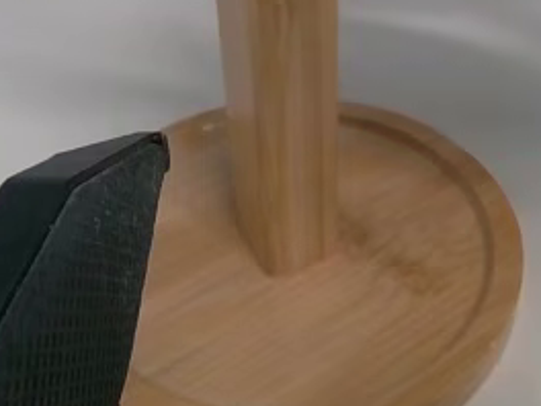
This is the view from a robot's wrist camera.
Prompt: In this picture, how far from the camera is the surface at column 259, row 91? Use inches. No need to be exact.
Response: 7in

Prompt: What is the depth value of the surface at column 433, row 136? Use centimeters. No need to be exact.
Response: 24cm

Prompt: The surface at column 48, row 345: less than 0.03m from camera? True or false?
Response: false

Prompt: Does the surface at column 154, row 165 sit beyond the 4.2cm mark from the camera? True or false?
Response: true

